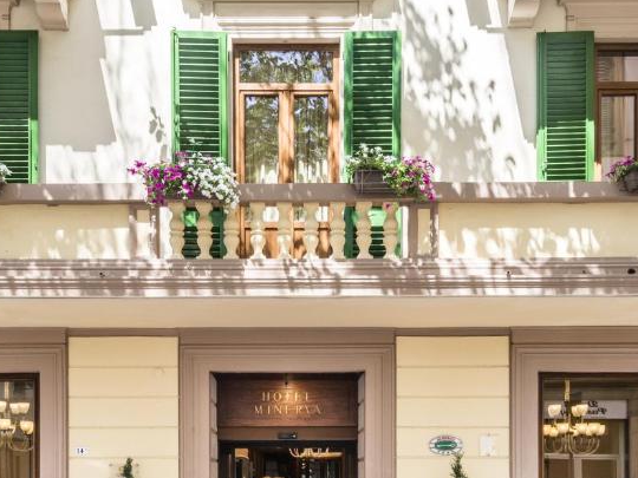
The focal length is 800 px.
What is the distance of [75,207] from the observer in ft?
24.3

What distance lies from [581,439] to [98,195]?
578 cm

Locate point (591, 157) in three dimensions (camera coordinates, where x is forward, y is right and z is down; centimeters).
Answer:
(863, 285, -84)

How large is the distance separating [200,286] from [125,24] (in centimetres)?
327

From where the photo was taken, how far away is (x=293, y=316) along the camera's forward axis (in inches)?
315

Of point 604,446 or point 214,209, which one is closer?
point 214,209

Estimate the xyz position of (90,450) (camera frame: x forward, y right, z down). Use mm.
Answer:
(8217, -2417, 2231)

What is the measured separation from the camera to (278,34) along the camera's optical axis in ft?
28.9

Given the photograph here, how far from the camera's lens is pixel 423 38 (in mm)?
8826

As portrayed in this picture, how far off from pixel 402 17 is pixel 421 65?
22.1 inches

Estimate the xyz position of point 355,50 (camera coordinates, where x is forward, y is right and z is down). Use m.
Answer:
(8.71, 0.37, -1.99)

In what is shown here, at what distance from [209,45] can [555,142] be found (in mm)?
3790

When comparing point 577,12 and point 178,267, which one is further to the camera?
point 577,12

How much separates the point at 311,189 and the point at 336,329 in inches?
68.9

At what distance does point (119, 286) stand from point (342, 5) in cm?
396

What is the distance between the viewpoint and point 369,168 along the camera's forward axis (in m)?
7.40

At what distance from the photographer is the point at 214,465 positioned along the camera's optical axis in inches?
340

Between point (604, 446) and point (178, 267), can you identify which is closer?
point (178, 267)

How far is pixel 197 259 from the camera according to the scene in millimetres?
7326

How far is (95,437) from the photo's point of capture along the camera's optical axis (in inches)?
325

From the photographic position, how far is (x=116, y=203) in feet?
24.4
